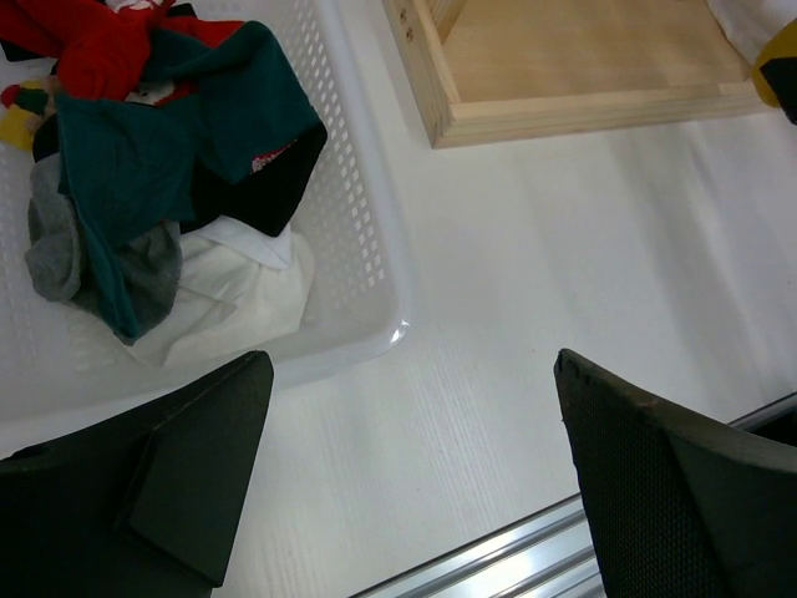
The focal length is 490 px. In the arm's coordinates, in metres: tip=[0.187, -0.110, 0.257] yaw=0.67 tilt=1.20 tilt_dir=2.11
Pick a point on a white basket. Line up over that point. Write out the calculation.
White basket: at (62, 361)
Where the gripper would land: (311, 417)
Gap right in the image ≈ -0.169 m
Gap up in the image ≈ 0.031 m
Image right, in the arm's axes = (cos(yaw), sin(yaw)) = (cos(0.67), sin(0.67)) = (0.784, 0.621)
Image up, in the arm's axes = (-sin(yaw), cos(yaw)) = (-0.621, 0.784)
Move = gap right × image right + gap up × image up = -0.169 × (0.784, 0.621) + 0.031 × (-0.621, 0.784) = (-0.152, -0.081) m
Goal = tip + move = (0.187, -0.110) + (-0.152, -0.081) = (0.035, -0.191) m
Distance to move = √((-0.152)² + (-0.081)²) = 0.172 m
Lined up before the move (within 0.02 m)? 0.172 ≥ 0.02, so no
